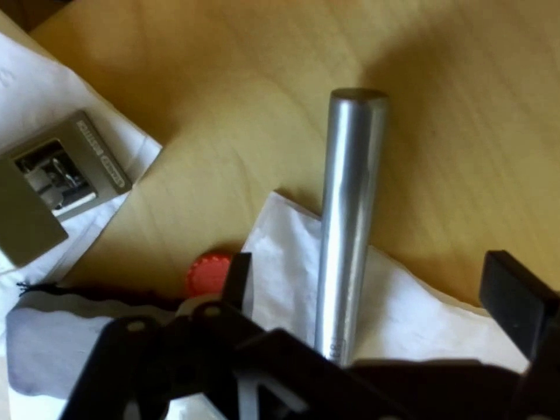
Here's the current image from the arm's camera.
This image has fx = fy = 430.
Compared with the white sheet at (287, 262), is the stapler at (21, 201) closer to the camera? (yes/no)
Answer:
yes
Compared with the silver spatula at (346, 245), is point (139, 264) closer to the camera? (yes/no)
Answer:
no
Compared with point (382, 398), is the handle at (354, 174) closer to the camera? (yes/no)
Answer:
no
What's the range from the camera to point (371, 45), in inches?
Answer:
approx. 6.4 in
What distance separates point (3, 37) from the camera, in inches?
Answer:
approx. 6.2 in
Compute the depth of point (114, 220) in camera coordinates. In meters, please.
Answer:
approx. 0.198 m
